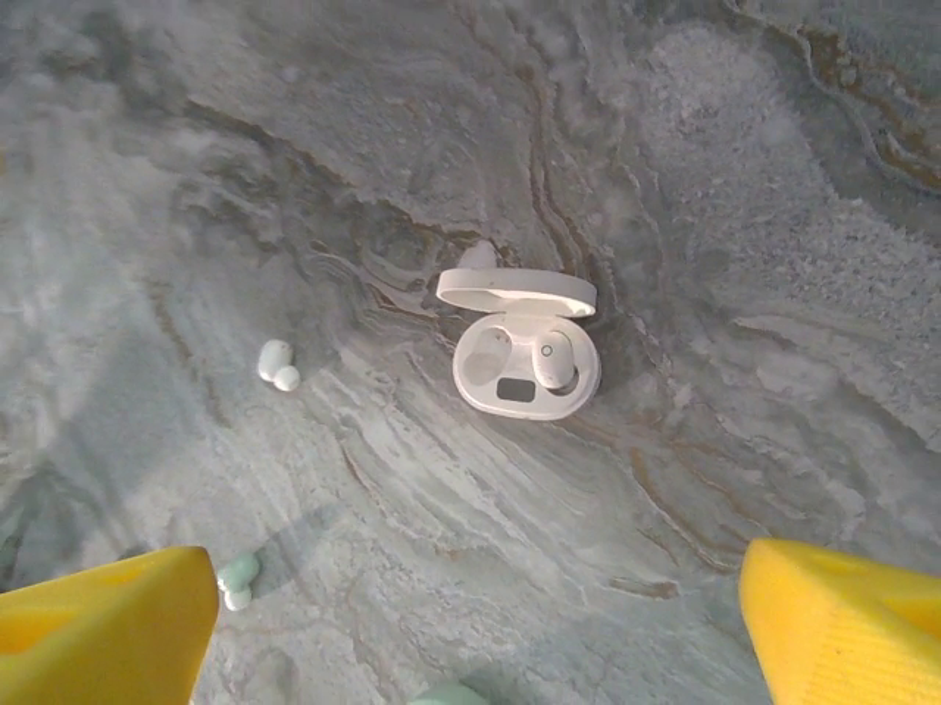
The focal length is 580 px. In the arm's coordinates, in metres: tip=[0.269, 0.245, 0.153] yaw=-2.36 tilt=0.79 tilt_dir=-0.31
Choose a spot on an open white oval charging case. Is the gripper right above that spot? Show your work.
Open white oval charging case: at (518, 406)
Going straight down, the gripper lands at: (633, 523)
Gap right in the image ≈ -0.036 m
Gap up in the image ≈ 0.044 m
Image right, in the arm's axes = (cos(yaw), sin(yaw)) = (cos(-2.36), sin(-2.36)) = (-0.710, -0.704)
Image up, in the arm's axes = (-sin(yaw), cos(yaw)) = (0.704, -0.710)
Move = gap right · image right + gap up · image up = -0.036 · (-0.710, -0.704) + 0.044 · (0.704, -0.710) = (0.057, -0.006) m
Target = tip + move = (0.269, 0.245) + (0.057, -0.006) = (0.326, 0.239) m
Length of the move = √(0.057² + (-0.006)²) = 0.057 m
Lined up (within 0.02 m)? 0.057 ≥ 0.02, so no
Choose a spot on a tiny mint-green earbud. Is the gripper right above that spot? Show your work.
Tiny mint-green earbud: at (237, 577)
Going straight down, the gripper lands at: (633, 523)
Gap right in the image ≈ -0.188 m
Gap up in the image ≈ -0.026 m
Image right, in the arm's axes = (cos(yaw), sin(yaw)) = (cos(-2.36), sin(-2.36)) = (-0.710, -0.704)
Image up, in the arm's axes = (-sin(yaw), cos(yaw)) = (0.704, -0.710)
Move = gap right · image right + gap up · image up = -0.188 · (-0.710, -0.704) + (-0.026) · (0.704, -0.710) = (0.115, 0.151) m
Target = tip + move = (0.269, 0.245) + (0.115, 0.151) = (0.384, 0.396) m
Length of the move = √(0.115² + 0.151²) = 0.190 m
Lined up (within 0.02 m)? 0.190 ≥ 0.02, so no
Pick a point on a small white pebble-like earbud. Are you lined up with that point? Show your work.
Small white pebble-like earbud: at (277, 363)
Going straight down, the gripper lands at: (633, 523)
Gap right in the image ≈ -0.165 m
Gap up in the image ≈ 0.076 m
Image right, in the arm's axes = (cos(yaw), sin(yaw)) = (cos(-2.36), sin(-2.36)) = (-0.710, -0.704)
Image up, in the arm's axes = (-sin(yaw), cos(yaw)) = (0.704, -0.710)
Move = gap right · image right + gap up · image up = -0.165 · (-0.710, -0.704) + 0.076 · (0.704, -0.710) = (0.171, 0.062) m
Target = tip + move = (0.269, 0.245) + (0.171, 0.062) = (0.440, 0.307) m
Length of the move = √(0.171² + 0.062²) = 0.182 m
Lined up (within 0.02 m)? 0.182 ≥ 0.02, so no
